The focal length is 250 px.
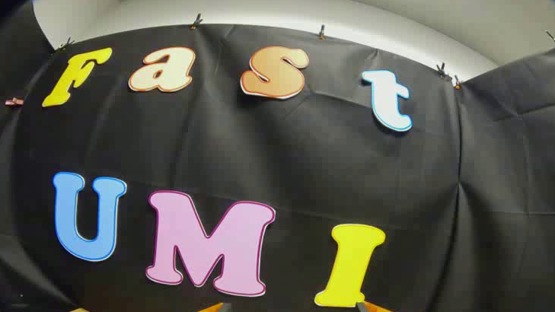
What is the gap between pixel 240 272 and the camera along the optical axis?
622 millimetres

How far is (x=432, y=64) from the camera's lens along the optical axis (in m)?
1.055

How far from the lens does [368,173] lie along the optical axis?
0.737 meters

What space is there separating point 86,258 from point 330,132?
0.937 meters

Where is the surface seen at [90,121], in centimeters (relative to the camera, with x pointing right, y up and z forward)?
(-64.9, 17.6, 66.7)

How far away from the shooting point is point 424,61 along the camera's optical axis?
1.053 meters

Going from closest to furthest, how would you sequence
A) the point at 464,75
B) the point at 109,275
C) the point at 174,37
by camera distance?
the point at 109,275 < the point at 174,37 < the point at 464,75

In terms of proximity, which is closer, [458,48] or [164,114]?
[164,114]

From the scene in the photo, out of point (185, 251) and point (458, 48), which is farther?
point (458, 48)

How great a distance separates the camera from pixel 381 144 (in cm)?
77.9

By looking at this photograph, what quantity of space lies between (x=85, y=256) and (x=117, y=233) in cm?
18.2

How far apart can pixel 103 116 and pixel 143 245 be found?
1.655 ft

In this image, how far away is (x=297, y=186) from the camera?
710mm

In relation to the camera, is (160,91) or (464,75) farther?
(464,75)

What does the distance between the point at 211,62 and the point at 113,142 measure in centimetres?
44.9

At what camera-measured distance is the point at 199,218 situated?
0.647 m

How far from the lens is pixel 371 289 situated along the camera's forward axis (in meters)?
0.637

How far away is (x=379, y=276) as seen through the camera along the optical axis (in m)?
0.650

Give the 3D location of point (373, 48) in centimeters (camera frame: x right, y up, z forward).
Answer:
(41.2, 57.5, 95.5)

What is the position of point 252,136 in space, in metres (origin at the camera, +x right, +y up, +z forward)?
(-0.077, 0.069, 0.751)

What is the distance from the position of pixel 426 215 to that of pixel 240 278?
0.667m

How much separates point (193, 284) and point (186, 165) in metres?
0.403

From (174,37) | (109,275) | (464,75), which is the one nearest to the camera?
(109,275)
